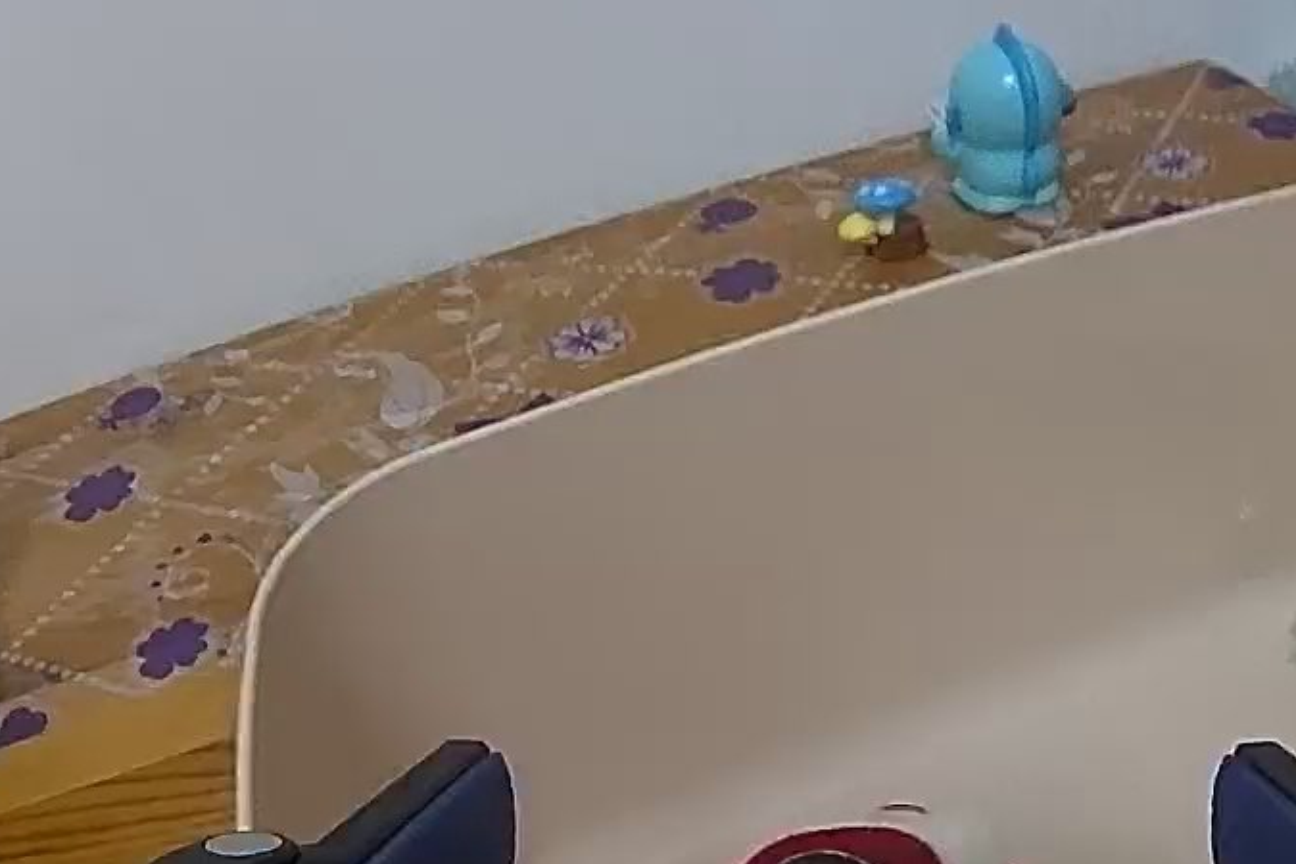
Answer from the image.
- With respect to the beige tub at (1003,540), where is the blue figurine in depth from the camera: farther or closer?
- Farther.
- what sideways direction should the blue figurine move in to be centred in the image horizontally?
- Left.
- Given the blue figurine, is the beige tub at (1003,540) down or up from it in the picture?
- Down.
- Assess: is the blue figurine narrow enough for a finger spread of 0.07m? Return a boolean.
- True
